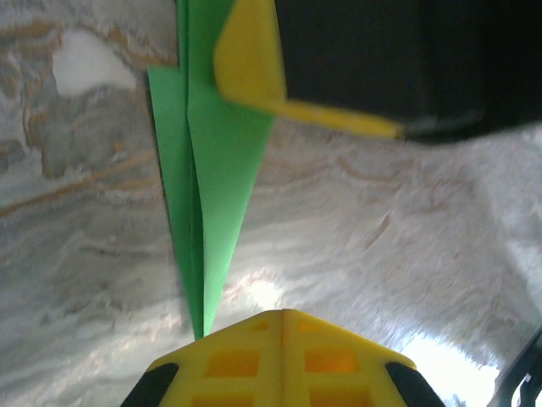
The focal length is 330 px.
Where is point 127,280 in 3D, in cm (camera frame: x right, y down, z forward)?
(-4.8, 2.5, 10.7)

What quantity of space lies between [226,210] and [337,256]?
66 mm

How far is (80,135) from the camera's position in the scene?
0.096 meters

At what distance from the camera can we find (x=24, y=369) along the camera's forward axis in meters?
0.093

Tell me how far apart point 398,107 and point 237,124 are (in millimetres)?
66

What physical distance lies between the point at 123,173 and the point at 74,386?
0.067m

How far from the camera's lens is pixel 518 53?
0.065 m

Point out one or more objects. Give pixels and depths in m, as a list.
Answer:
- paper [212,170]: 0.120 m

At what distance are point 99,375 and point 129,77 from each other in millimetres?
94

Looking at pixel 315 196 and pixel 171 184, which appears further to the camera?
pixel 315 196

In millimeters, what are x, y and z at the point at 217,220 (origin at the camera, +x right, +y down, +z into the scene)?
(-21, 6, 123)

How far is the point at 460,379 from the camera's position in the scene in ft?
0.830

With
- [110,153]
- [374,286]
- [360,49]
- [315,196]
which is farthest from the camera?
[374,286]

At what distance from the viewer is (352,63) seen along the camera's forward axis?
75 mm

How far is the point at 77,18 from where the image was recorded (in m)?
0.093

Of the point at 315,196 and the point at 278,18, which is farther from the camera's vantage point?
the point at 315,196

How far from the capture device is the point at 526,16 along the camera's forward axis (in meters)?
0.062

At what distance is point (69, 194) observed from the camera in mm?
96
